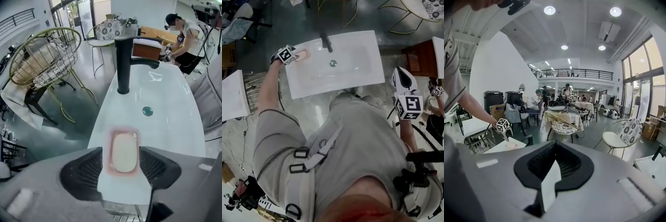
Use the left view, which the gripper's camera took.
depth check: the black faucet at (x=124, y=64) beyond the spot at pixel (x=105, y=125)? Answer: No
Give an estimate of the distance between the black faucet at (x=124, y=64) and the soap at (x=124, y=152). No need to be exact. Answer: 240 mm
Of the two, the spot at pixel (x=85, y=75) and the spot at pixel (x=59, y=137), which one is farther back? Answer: The spot at pixel (x=85, y=75)
